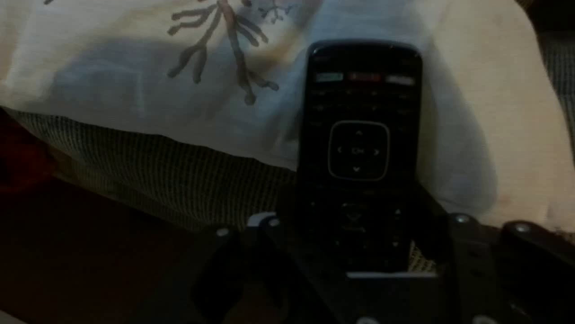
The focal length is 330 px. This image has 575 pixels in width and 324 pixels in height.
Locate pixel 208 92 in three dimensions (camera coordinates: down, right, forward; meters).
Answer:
(-0.036, -0.041, 0.164)

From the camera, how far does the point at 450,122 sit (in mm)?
159

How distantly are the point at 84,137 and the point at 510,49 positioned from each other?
1.046 ft

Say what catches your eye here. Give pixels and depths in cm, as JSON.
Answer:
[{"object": "white pillow", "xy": [135, 85], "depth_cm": 16.5}, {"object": "black remote", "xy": [359, 148], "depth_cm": 14.5}]

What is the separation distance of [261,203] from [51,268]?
1.249 feet

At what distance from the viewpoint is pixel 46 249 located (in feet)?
1.51

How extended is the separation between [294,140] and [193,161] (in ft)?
0.42

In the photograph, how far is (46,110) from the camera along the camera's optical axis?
17.5cm

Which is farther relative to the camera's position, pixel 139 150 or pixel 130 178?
pixel 130 178

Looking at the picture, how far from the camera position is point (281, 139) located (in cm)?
16.7

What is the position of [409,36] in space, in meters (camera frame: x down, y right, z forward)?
(-0.065, 0.061, 0.168)

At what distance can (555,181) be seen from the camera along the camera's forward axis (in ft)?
0.53

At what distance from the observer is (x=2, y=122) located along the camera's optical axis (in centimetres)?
34.8

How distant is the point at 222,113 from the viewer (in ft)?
0.55

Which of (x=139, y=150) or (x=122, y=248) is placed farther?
(x=122, y=248)

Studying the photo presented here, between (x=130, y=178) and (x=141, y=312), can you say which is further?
(x=130, y=178)

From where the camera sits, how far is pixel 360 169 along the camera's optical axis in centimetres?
14.6

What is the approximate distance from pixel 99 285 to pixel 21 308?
96 millimetres
